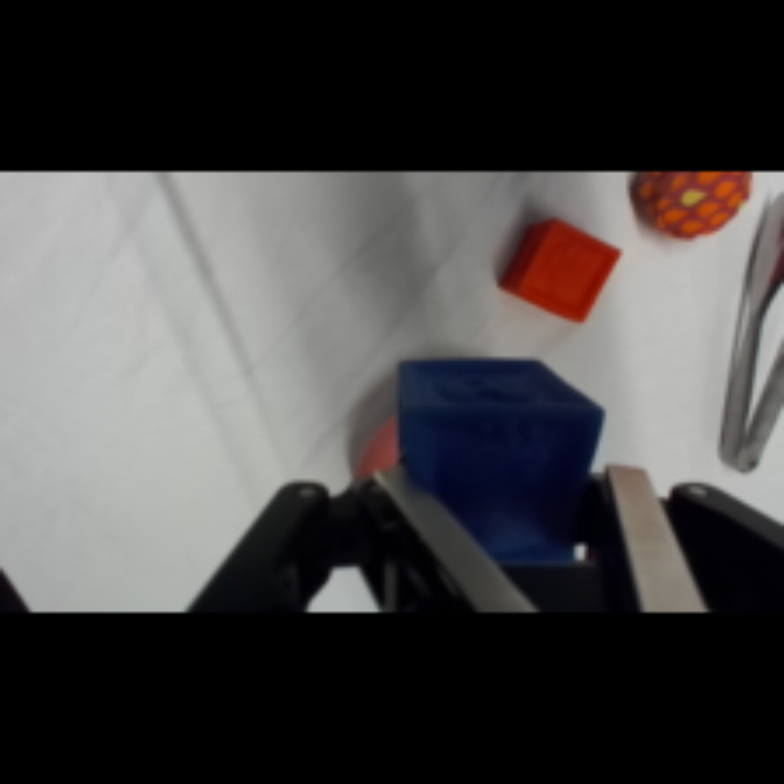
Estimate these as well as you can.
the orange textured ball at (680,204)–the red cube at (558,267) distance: 95 mm
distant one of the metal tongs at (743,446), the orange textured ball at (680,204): The metal tongs
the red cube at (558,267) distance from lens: 300 mm
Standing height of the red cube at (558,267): 50 mm
